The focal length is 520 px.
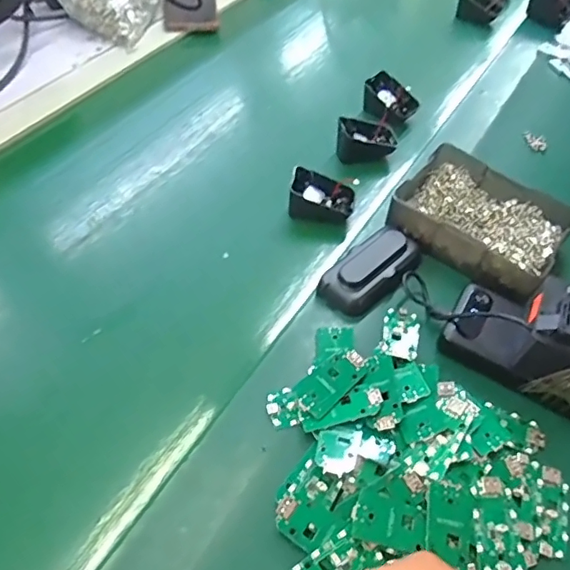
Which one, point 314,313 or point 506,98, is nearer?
point 314,313

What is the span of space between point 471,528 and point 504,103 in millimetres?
580

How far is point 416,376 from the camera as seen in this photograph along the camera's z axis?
0.411 meters

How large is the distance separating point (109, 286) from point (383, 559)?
77.3 cm

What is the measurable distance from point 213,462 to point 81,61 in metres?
0.606

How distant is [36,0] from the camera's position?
0.826m

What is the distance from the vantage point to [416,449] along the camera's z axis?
1.238 feet

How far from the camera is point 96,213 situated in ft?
1.829

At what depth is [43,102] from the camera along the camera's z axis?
69.5cm

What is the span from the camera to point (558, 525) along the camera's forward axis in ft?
1.174

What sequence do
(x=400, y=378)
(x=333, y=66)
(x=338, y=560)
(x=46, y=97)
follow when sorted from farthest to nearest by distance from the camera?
(x=333, y=66) → (x=46, y=97) → (x=400, y=378) → (x=338, y=560)

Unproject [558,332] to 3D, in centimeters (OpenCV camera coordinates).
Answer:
(20.1, 3.5, 37.0)

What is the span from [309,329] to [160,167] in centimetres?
27.6

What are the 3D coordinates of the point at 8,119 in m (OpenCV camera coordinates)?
(-0.335, -0.199, 0.670)

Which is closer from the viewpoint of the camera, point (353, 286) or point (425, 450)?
point (425, 450)

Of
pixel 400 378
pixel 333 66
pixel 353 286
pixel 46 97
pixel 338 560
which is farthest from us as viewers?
pixel 333 66

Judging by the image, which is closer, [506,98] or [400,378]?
[400,378]

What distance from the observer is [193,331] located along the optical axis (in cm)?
106.5

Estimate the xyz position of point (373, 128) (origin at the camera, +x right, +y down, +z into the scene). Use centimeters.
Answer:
(10.5, -18.2, 62.1)

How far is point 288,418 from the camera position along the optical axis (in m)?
0.398

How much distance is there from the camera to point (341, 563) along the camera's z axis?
33.1cm

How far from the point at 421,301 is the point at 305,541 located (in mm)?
236

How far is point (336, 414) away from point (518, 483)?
144 millimetres
